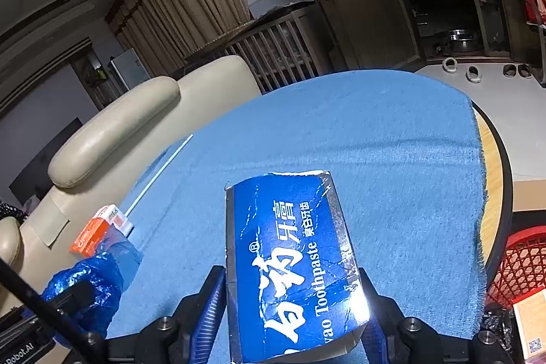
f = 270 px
**Horizontally in the photo, is the path from the cloth near (395,137) to the blue carton near (296,297) to the right or to the left?**
left

**Is the blue carton near (296,297) too wide to fit between gripper fingers opened all the way to 87 millimetres? Write 1 for yes and 0 for no.**
0

**Judging by the image, which way, down or up, should the cloth near (395,137) go to reach the blue carton near (296,297)?**
down

**To reach the blue carton near (296,297), which is stationary, would the cloth near (395,137) move closer to the camera or farther from the camera?**
closer

